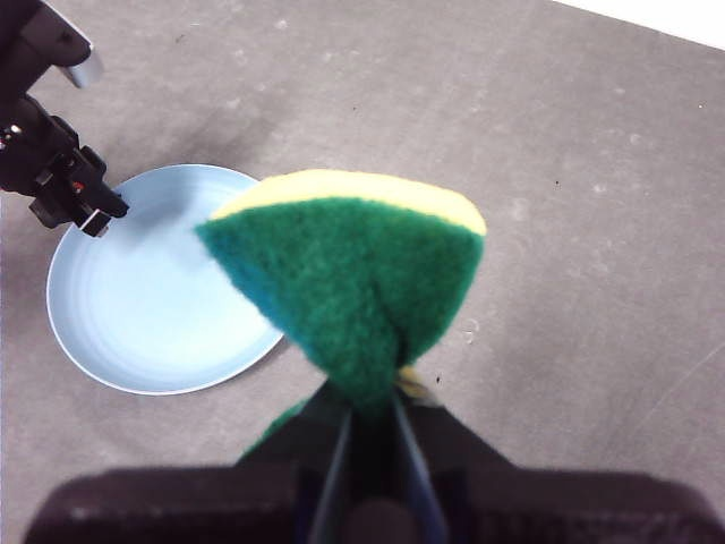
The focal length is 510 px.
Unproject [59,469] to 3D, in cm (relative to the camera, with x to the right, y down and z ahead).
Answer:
(-22.4, 14.3, 36.7)

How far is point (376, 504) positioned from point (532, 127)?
0.53 meters

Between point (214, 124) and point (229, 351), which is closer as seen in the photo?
point (229, 351)

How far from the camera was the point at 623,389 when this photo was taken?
15.85 inches

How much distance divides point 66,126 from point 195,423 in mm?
243

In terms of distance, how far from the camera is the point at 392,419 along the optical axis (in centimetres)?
10.2

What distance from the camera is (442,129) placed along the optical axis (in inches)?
21.26

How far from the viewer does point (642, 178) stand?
20.09 inches

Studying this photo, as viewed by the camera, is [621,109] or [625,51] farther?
[625,51]

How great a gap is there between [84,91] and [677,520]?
2.135ft

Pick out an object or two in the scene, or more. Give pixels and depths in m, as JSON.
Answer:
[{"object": "cloth", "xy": [351, 283], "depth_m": 0.099}]

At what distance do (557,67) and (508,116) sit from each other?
10.5 cm

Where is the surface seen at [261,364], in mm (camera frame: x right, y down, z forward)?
(-88, 75, 409)

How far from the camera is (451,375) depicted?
1.334 ft

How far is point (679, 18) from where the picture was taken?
61.1 cm

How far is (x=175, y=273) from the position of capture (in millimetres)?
445

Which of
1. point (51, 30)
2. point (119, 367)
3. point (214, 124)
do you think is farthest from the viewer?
point (214, 124)

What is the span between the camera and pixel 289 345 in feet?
1.37
